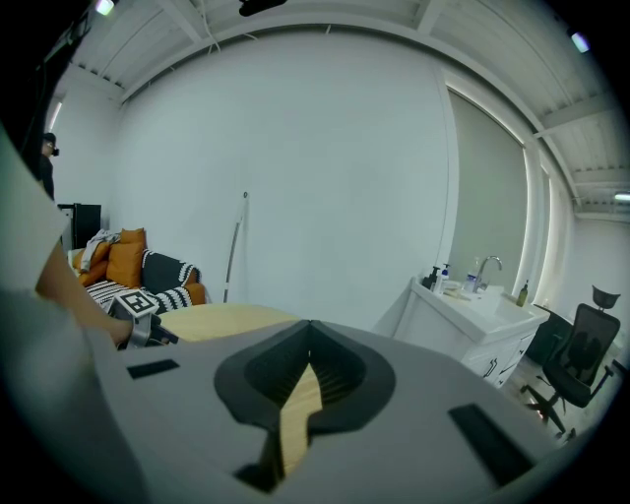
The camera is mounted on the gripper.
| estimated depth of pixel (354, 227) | 728mm. |
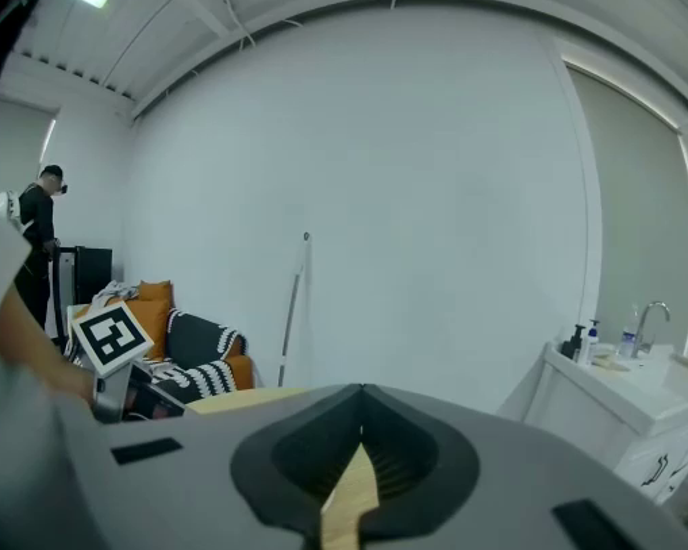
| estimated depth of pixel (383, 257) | 729mm. |
